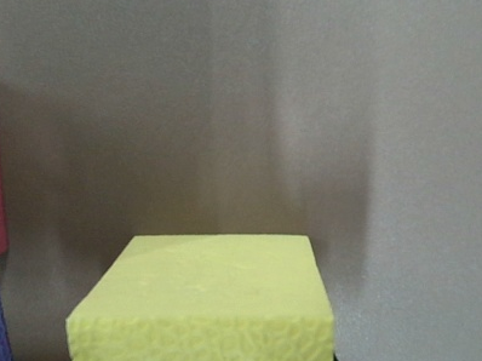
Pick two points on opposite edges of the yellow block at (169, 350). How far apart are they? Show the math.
Physical size ≈ 5.9 cm
Endpoints: (70, 350), (332, 350)
Size in pixels = 332 - 70 = 262 px
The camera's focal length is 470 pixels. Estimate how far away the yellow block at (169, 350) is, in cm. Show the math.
Distance from the camera = focal length · physical size / size in pixels = 470 · 5.9 / 262 = 10.6 cm
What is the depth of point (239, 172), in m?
0.158
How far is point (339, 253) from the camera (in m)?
0.163
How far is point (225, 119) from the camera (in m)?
0.155
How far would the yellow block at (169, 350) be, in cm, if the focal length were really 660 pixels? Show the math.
Distance from the camera = focal length · physical size / size in pixels = 660 · 5.9 / 262 = 14.9 cm
